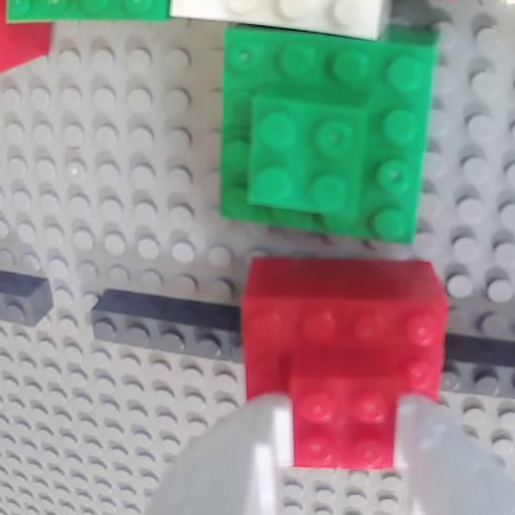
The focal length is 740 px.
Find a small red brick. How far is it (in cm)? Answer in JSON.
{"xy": [343, 406], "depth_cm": 11.6}
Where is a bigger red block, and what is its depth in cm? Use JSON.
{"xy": [343, 309], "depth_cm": 12.0}
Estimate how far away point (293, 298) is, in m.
0.121
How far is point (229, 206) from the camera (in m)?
0.127
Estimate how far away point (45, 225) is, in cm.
16.0
